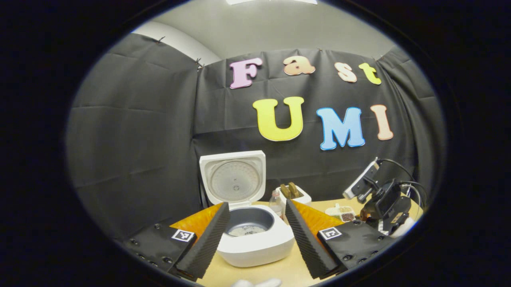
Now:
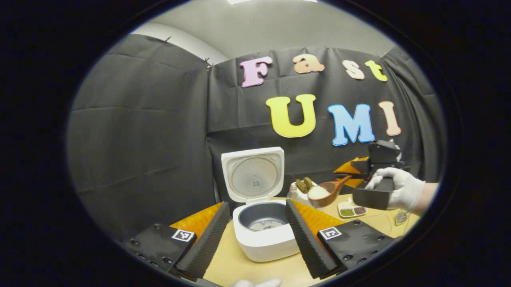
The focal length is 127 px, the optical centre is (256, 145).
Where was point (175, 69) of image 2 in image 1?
[166, 70]
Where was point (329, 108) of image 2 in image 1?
[318, 111]
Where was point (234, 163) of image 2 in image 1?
[213, 166]
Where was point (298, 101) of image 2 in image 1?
[286, 104]
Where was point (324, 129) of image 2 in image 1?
[311, 133]
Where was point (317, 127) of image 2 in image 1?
[305, 131]
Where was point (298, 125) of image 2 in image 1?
[285, 128]
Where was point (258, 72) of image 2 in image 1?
[247, 74]
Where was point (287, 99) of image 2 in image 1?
[275, 102]
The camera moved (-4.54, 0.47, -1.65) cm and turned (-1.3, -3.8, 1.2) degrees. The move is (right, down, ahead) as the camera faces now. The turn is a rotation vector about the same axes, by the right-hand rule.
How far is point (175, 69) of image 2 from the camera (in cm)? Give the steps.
Same point in image 1: (166, 70)
Lens distortion: too large to triangulate
Depth by eye ≈ 68.8 cm
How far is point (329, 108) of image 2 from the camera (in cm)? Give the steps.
Same point in image 1: (318, 111)
Lens distortion: too large to triangulate
Depth by eye ≈ 75.0 cm
